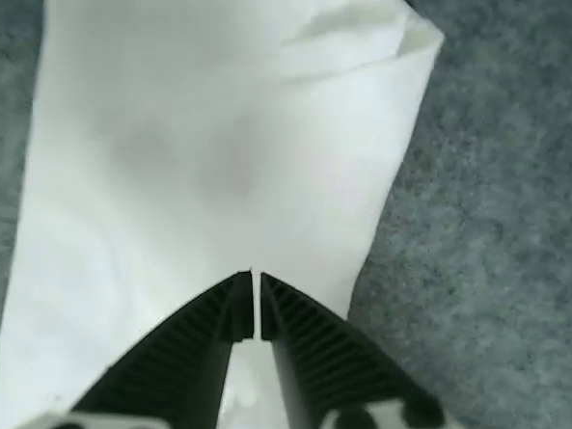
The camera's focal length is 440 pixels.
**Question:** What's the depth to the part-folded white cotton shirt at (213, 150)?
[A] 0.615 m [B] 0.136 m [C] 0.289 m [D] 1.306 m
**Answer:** B

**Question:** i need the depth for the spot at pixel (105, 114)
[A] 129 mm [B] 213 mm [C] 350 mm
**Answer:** A

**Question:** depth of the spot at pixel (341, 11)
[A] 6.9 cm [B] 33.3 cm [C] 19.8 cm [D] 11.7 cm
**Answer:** D

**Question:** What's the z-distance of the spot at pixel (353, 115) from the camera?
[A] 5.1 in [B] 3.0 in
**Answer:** A

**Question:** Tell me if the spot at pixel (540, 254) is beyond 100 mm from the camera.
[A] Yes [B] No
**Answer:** A

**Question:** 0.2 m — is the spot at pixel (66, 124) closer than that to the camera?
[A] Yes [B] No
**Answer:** A

